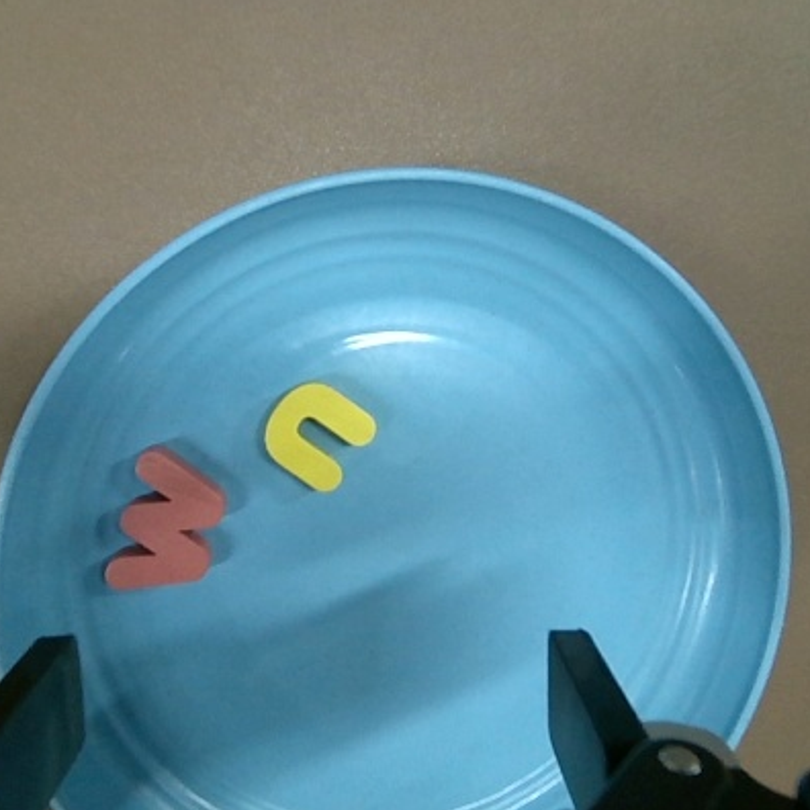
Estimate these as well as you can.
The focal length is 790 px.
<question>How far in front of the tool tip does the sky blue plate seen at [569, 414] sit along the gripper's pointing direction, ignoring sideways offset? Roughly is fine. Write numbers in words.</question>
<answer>Two inches.</answer>
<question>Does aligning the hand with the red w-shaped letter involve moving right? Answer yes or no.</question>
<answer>No.</answer>
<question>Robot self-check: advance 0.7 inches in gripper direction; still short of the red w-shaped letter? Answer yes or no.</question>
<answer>Yes.</answer>
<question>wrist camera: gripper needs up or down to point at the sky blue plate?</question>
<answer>Up.</answer>
